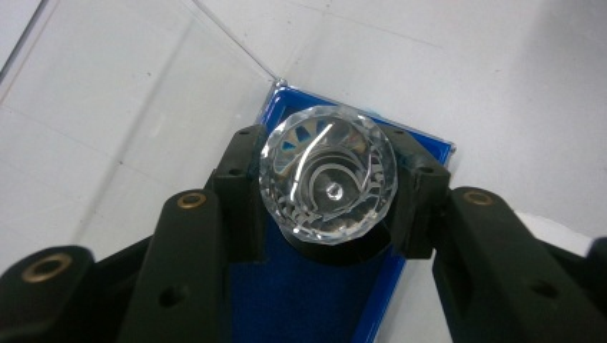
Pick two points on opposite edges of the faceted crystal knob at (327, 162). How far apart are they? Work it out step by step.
True size ≈ 4.3 cm
Opposite edges: (327, 106), (327, 243)
Size in pixels = 243 − 106 = 137 px
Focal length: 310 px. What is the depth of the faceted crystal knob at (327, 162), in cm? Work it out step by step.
Depth = focal length × true size ÷ size in pixels = 310 × 4.3 ÷ 137 = 9.7 cm
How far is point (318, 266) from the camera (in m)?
0.13
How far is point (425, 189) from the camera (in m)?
0.08
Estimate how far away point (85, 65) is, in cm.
18.8
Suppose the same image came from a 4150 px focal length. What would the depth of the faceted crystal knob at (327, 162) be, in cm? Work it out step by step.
Depth = focal length × true size ÷ size in pixels = 4150 × 4.3 ÷ 137 = 130.3 cm
